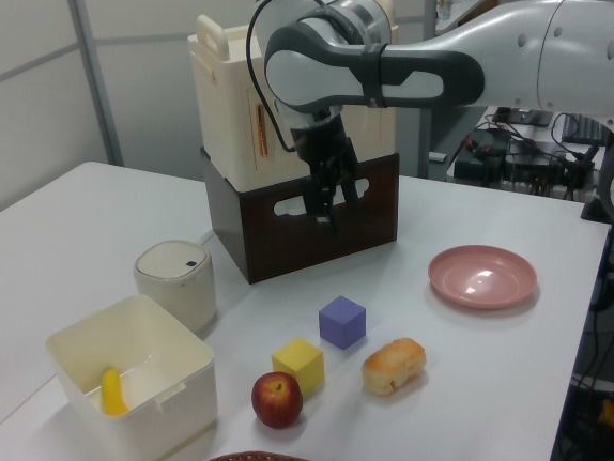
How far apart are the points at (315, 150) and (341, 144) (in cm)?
4.0
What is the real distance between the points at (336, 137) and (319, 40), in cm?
20.9
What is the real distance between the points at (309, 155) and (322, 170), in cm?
2.8
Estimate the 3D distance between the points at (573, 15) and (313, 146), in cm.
38.2
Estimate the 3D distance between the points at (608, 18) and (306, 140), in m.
0.411
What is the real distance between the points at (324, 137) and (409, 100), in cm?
22.5
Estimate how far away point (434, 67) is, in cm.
65.8
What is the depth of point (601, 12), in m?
0.604
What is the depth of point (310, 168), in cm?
93.3
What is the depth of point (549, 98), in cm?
64.2
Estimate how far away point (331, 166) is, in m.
0.944
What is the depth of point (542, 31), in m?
0.624
